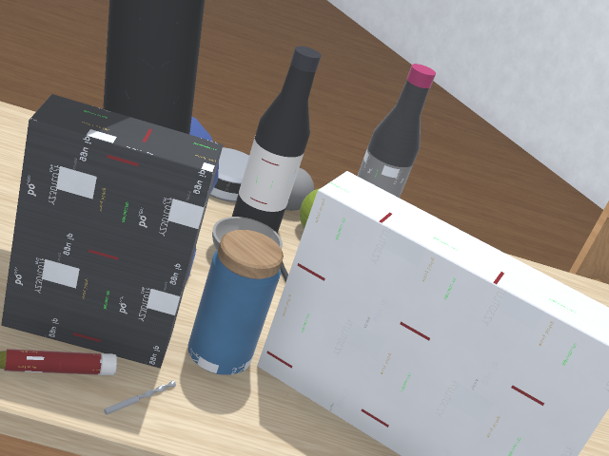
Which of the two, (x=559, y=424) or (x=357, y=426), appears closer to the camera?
(x=559, y=424)

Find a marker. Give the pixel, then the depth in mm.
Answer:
(58, 362), 726 mm

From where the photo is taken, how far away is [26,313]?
0.755 m

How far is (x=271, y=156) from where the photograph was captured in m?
0.956

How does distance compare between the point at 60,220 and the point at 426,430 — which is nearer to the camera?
the point at 60,220

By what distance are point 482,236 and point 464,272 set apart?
225.9 cm

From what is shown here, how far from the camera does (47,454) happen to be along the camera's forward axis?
1605mm

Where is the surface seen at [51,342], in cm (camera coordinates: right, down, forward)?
(-23.0, 10.4, 76.6)

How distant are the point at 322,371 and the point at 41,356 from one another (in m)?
0.250

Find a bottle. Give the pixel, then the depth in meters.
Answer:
(279,145), 0.948 meters

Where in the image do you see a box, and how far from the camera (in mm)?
(106, 229), 705 mm

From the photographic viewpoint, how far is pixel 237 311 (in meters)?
0.748

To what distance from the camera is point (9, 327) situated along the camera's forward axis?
30.12 inches

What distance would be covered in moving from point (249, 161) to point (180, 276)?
0.286 m

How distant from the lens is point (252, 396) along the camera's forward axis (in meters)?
0.783

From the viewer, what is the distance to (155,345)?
30.09 inches

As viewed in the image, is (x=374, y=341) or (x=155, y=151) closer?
(x=155, y=151)

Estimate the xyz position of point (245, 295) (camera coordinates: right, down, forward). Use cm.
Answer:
(-5.2, 6.0, 73.9)

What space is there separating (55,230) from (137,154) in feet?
0.349

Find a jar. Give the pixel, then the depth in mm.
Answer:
[235, 301], 743 mm

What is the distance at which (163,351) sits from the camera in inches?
30.20
